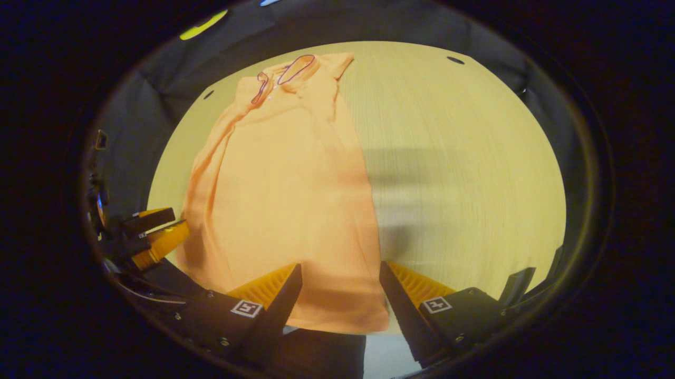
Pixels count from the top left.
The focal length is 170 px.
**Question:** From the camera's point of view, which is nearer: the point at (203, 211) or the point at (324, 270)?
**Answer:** the point at (324, 270)

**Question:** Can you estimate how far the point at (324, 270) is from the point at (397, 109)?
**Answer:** 22.3 centimetres

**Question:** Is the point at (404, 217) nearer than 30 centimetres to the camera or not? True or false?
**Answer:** true

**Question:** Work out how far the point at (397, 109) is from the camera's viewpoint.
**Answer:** 18.0 centimetres

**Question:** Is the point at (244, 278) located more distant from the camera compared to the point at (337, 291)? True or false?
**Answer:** true

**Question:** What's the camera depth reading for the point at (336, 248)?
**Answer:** 14.3 centimetres

